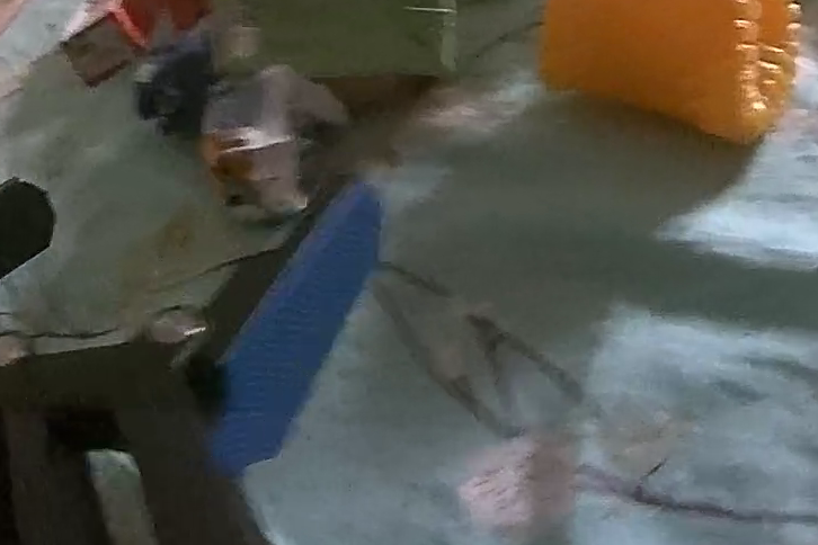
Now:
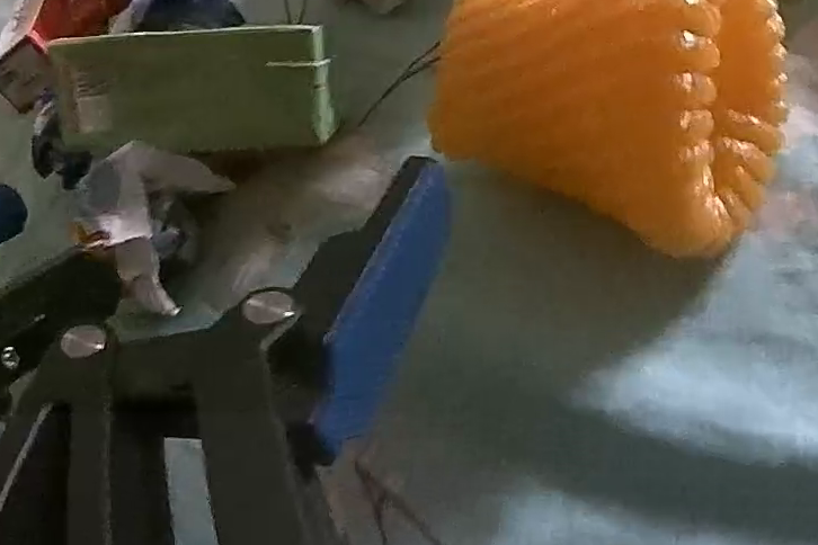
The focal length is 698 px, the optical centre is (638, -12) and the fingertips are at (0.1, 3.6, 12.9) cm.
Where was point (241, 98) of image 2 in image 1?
[378, 35]
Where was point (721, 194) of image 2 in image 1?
[762, 98]
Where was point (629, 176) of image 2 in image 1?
[695, 86]
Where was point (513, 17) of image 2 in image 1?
out of view
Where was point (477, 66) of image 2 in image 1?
[576, 14]
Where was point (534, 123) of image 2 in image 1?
[622, 52]
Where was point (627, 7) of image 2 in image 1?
out of view
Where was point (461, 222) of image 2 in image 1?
[561, 129]
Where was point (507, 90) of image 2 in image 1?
[601, 30]
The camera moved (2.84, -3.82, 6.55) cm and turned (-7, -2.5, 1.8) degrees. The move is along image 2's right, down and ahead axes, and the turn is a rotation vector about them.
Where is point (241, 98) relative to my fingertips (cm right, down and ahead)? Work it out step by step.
Match in image 1: (378, 35)
Lens distortion: too large to triangulate
Depth by eye ≈ 16.1 cm
Right of the camera ≈ -10.5 cm
Down from the camera ≈ 2.9 cm
Offset = (right, down, depth) - fingertips = (-10.5, 2.9, 16.1) - (0.1, 3.6, 12.9) = (-10.6, -0.7, 3.2) cm
Would the fingertips close on that exact spot? no
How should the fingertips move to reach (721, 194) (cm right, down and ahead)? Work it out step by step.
Match in image 1: (762, 98)
Lens distortion: small
Without the rotation = (762, 98) rotated by (7, 2.5, -1.8) degrees = (794, 8)
Shift in y = 8 - 194 = -186 px
Pixels from centre = 8 - (-12) = 20 px
Depth = (focal length × move down - pixels from centre × move ahead) / shift = (698 × (-3.82) - 20 × 6.55) / (-186) = (-2666.36 - 131) / (-186) = -2797.36 / (-186) = 15.0 cm
Right of the camera ≈ 1.9 cm
Down from the camera ≈ 4.6 cm
Offset = (right, down, depth) - fingertips = (1.9, 4.6, 15.0) - (0.1, 3.6, 12.9) = (1.8, 1.0, 2.1) cm
Would the fingertips close on that exact spot? no
